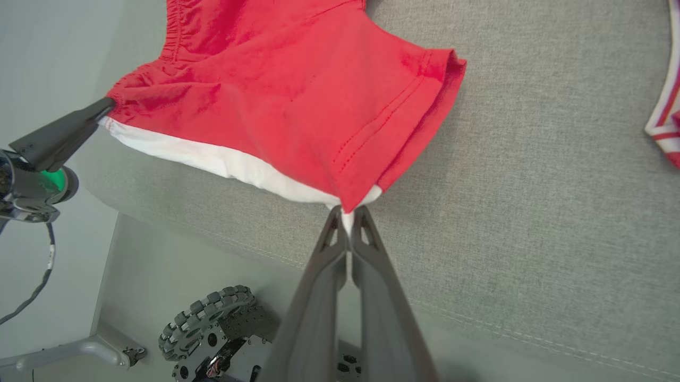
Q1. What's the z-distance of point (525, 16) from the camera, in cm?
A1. 18.0 cm

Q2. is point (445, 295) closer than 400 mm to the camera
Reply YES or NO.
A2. YES

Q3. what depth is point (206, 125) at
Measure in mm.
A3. 230 mm

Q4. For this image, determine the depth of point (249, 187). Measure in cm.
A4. 25.2 cm

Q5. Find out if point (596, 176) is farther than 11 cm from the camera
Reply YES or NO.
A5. YES

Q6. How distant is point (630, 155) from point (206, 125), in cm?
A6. 30.7 cm

